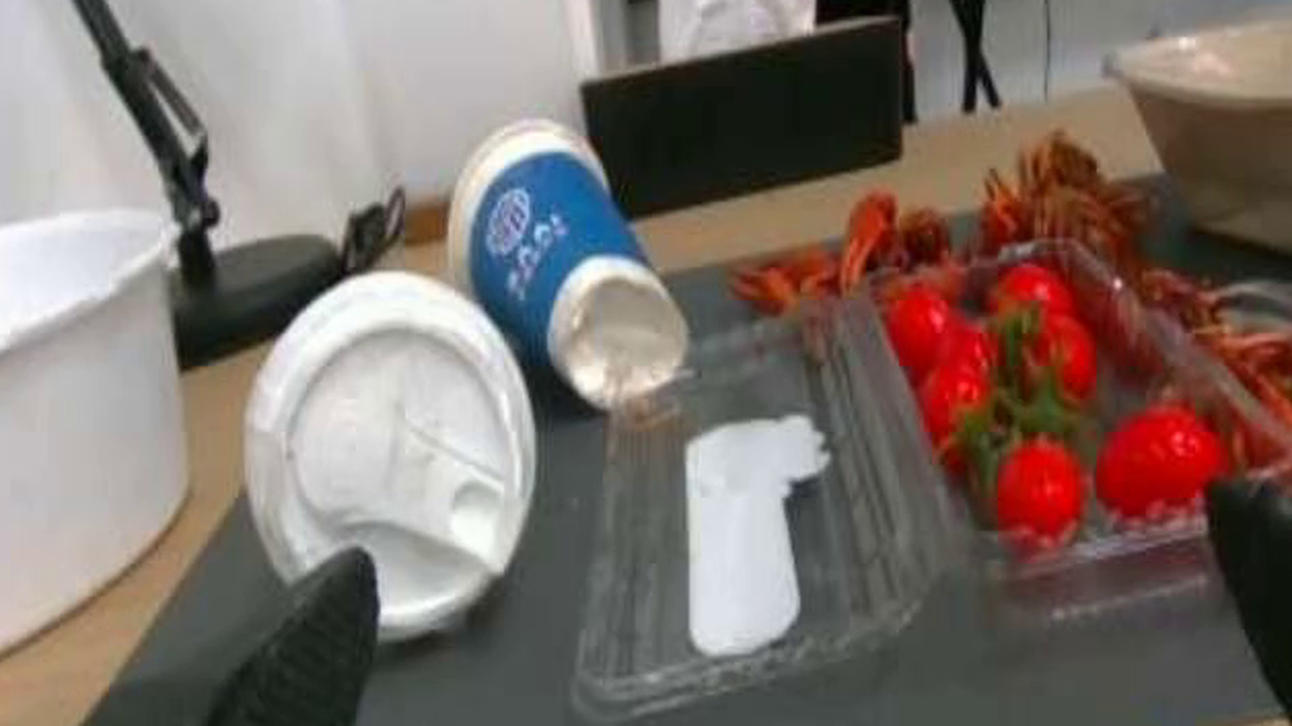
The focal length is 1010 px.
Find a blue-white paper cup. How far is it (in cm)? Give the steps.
Location: (548, 256)
Opposite edges: (483, 142), (621, 397)
Span in the image = √((621 - 483)² + (397 - 142)²) = 290 px
True span ≈ 13.3 cm
Depth = focal length × true span / span in the image = 1010 × 13.3 / 290 = 46.3 cm
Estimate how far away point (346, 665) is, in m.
0.11
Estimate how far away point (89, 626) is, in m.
0.39
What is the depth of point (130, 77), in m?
0.67
